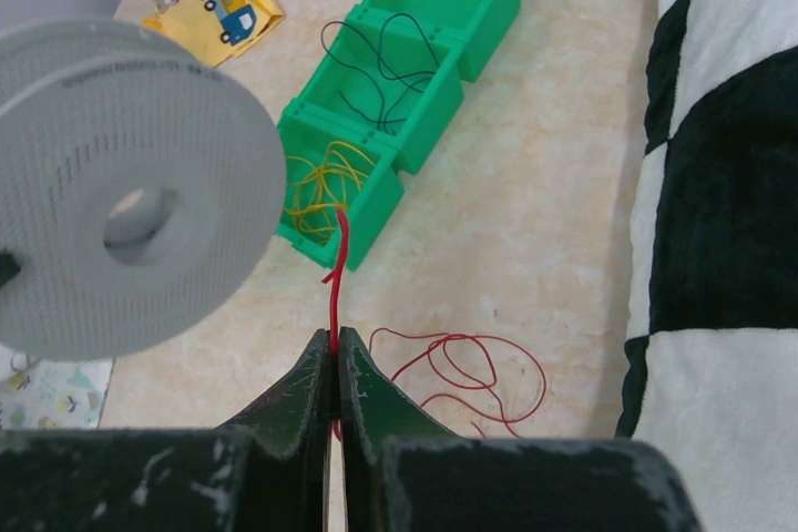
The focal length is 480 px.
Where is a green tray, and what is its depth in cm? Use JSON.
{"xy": [371, 204], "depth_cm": 45.2}
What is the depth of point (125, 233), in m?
0.285
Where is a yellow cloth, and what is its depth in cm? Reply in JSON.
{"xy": [217, 27], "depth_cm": 67.3}
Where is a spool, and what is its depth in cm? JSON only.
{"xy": [113, 177], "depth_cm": 24.8}
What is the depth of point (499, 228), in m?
0.459
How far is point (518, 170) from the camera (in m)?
0.470
